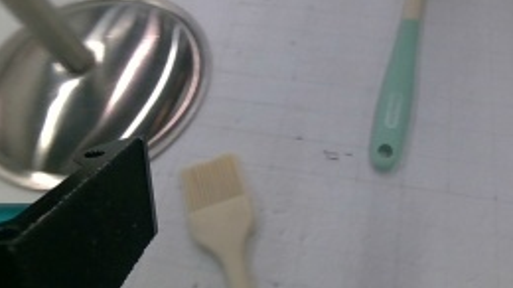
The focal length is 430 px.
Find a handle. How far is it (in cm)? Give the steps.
Position in the image: (393, 115)
Edge pixels: (380, 91), (411, 96)
Size in the image = √((411 - 380)² + (96 - 91)²) = 31 px
Physical size ≈ 1.8 cm
Distance from the camera = focal length × physical size / size in the image = 430 × 1.8 / 31 = 25.0 cm
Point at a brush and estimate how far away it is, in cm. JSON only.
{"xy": [221, 214], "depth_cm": 21.6}
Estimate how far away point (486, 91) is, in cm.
25.4
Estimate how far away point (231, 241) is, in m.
0.21
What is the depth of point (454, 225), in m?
0.22
